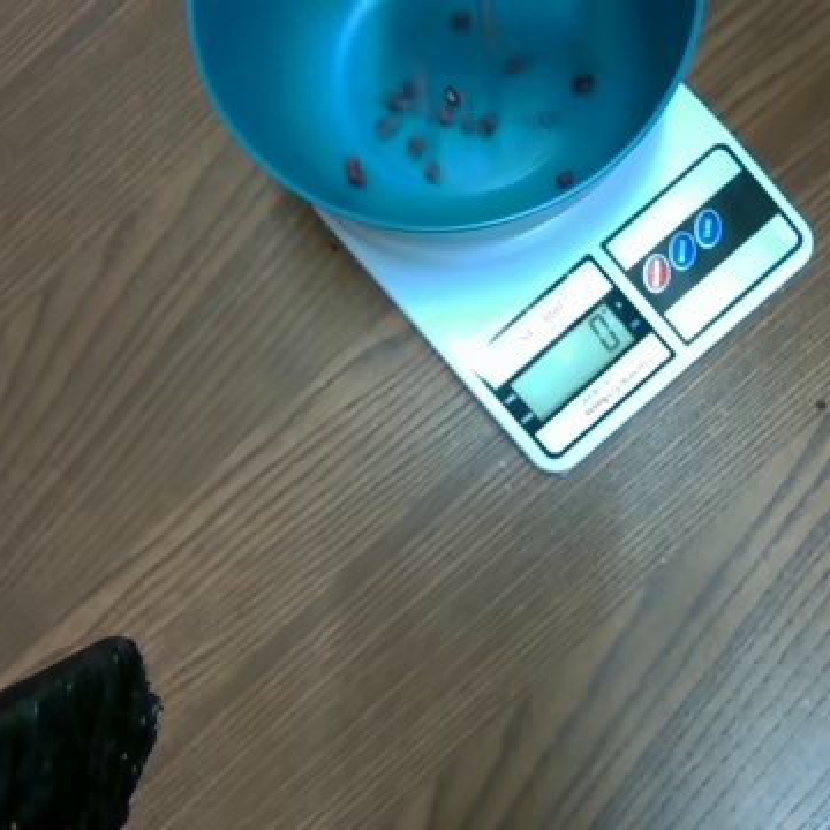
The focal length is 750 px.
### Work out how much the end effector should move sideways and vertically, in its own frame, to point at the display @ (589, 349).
right: 30 millimeters / down: 40 millimeters

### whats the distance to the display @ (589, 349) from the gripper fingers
228 millimeters

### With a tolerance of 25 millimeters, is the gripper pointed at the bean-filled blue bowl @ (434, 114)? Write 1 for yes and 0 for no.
0

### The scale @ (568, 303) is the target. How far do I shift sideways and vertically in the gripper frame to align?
right: 22 millimeters / down: 23 millimeters

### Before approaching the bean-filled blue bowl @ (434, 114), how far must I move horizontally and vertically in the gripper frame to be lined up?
left: 34 millimeters / up: 49 millimeters

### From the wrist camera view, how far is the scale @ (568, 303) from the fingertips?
233 millimeters

